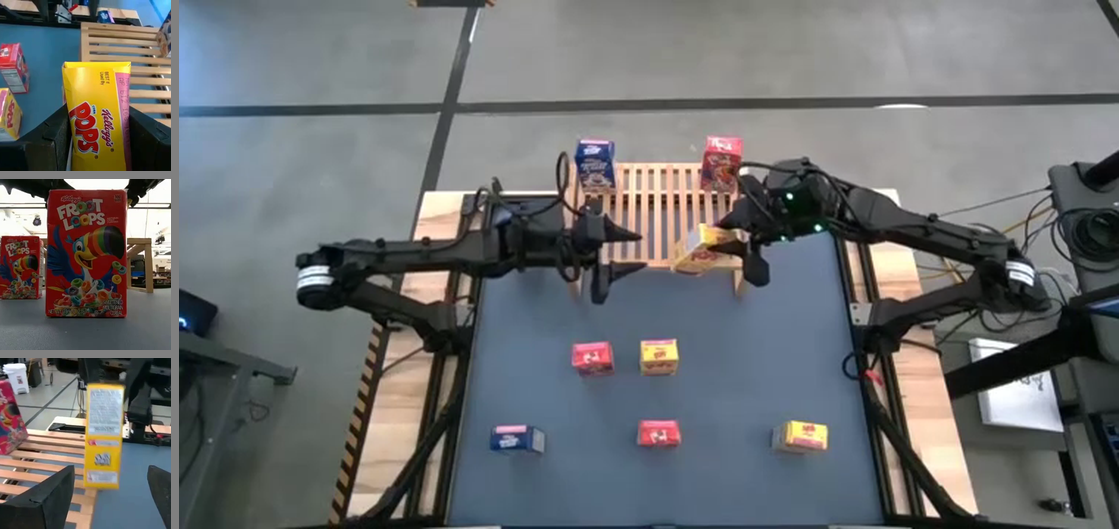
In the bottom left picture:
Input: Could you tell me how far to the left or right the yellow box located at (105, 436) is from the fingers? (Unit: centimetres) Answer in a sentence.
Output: I need to move sideways to line up with the yellow box located at (105, 436), and the move is 0.2 cm to the left.
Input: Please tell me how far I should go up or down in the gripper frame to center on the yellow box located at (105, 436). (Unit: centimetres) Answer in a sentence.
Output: In the gripper's frame, the yellow box located at (105, 436) sits relative to its pointing line, up or down, at 0.5 cm up.
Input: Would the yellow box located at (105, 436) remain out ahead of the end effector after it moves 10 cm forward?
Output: No.
